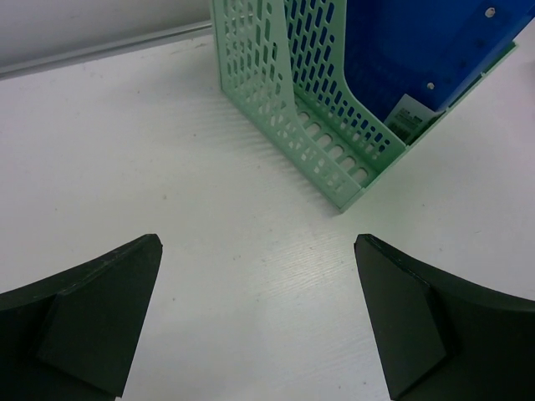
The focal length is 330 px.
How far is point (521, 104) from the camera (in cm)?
51.8
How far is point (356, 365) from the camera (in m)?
0.387
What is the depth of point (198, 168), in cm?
44.3
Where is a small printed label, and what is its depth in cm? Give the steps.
Location: (410, 117)
Edges: (396, 104), (423, 129)
Apparent size = √((423 - 396)² + (129 - 104)²) = 37 px
True size ≈ 4.6 cm
Depth = focal length · true size / apparent size = 330 · 4.6 / 37 = 41.0 cm
